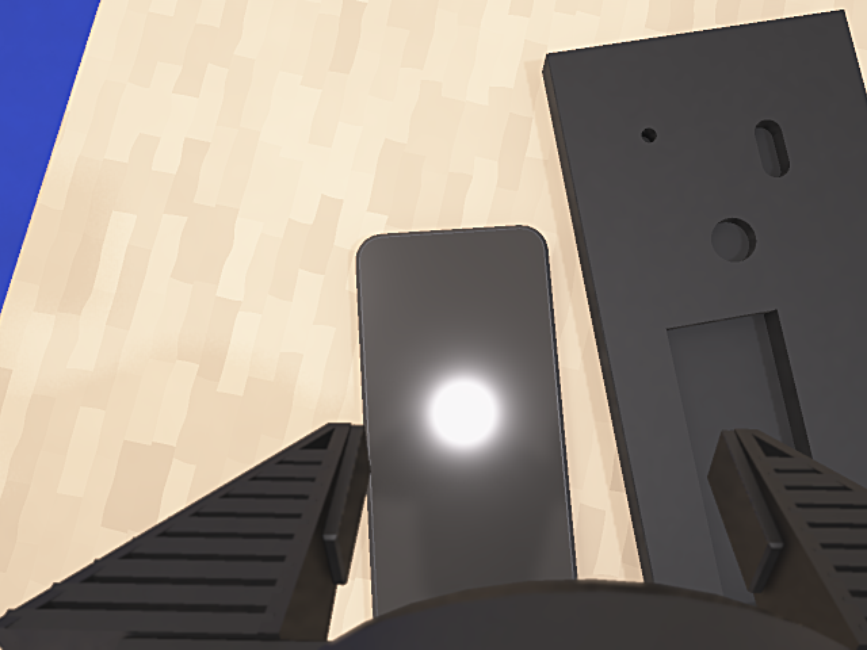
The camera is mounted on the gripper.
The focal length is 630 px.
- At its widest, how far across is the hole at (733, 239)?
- approx. 0.6 inches
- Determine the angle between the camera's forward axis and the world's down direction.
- approx. 8 deg
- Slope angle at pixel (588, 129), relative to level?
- approx. 0 deg
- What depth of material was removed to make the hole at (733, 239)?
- approx. 0.2 inches
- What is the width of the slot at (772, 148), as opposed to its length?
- approx. 0.4 inches
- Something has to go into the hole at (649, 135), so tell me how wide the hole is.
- approx. 0.2 inches
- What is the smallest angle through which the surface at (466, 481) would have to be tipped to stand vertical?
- approx. 90 deg
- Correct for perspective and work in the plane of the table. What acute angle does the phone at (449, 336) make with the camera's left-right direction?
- approx. 86 deg
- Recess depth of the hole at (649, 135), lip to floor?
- approx. 0.3 inches
